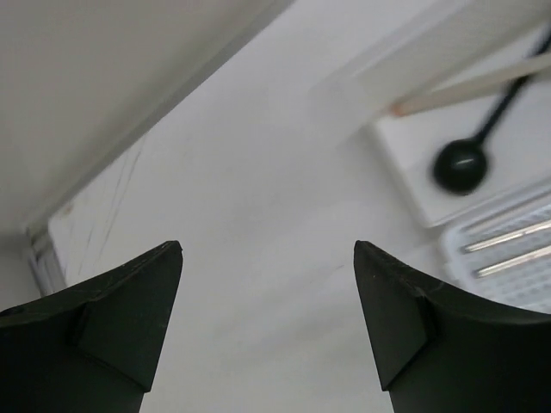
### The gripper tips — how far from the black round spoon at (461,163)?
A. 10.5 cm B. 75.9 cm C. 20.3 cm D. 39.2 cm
C. 20.3 cm

